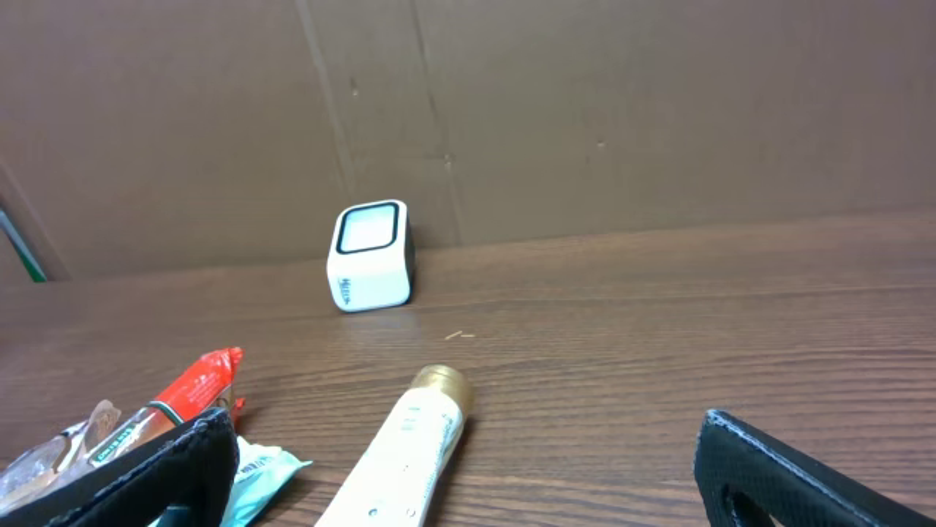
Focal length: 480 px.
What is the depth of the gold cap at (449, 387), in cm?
34.4
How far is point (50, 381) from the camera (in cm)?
52.7
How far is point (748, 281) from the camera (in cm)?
45.0
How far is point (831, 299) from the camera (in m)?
0.404
